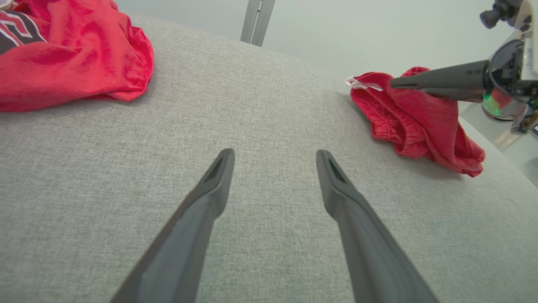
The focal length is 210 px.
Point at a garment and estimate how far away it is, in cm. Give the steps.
Position in the image: (412, 117)
Endpoints: (405, 156), (429, 95)
Span in the image = √((429 - 405)² + (156 - 95)²) = 66 px
True span ≈ 7.3 cm
Distance = focal length · true span / span in the image = 210 · 7.3 / 66 = 23.2 cm
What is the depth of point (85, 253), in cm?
10.9
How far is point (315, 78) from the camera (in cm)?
34.0
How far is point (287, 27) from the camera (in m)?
0.67
